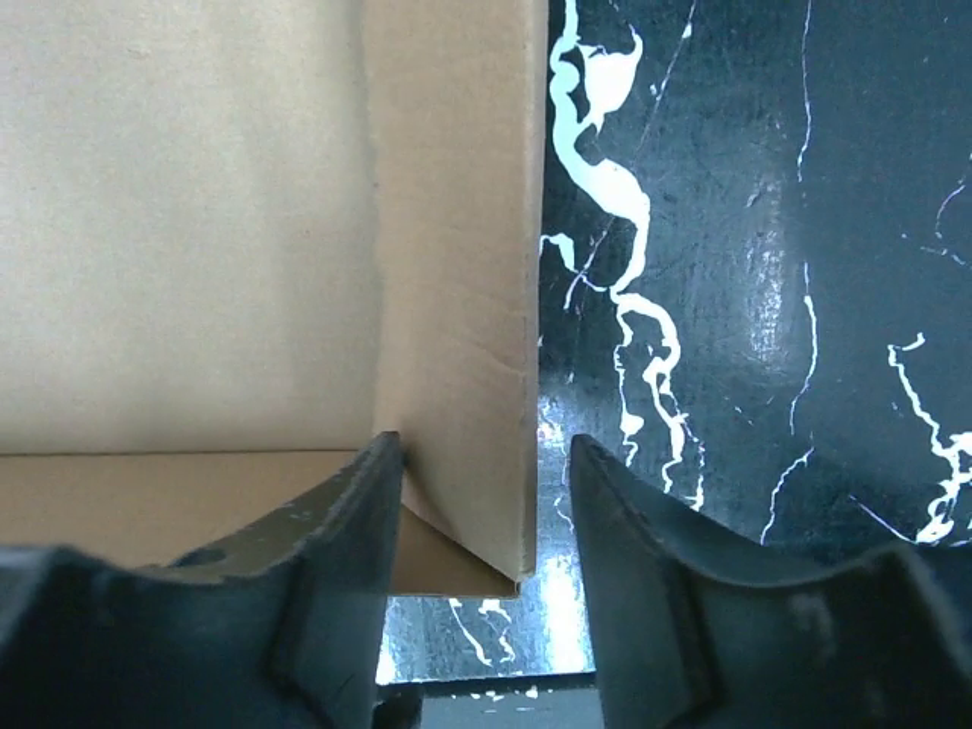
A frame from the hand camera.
How far away from the fingertips is the cardboard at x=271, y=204 in centimetres? Answer in JSON.
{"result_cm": 8.8}

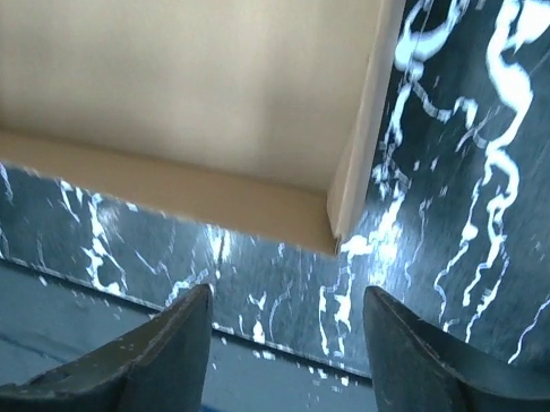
How far away from the fingertips is the box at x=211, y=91 in centimetres? Answer in JSON.
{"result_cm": 13.1}

